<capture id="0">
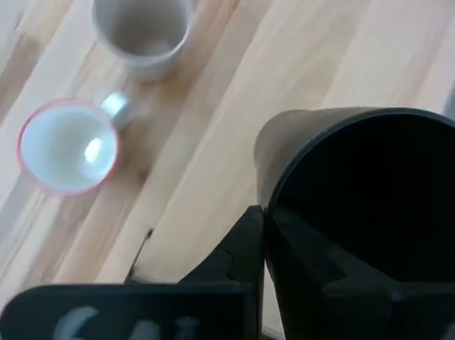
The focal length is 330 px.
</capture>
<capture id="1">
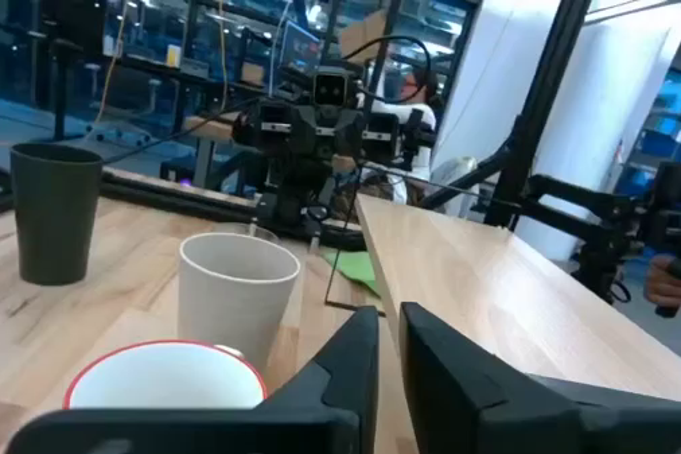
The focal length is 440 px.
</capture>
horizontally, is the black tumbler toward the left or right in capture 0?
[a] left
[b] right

b

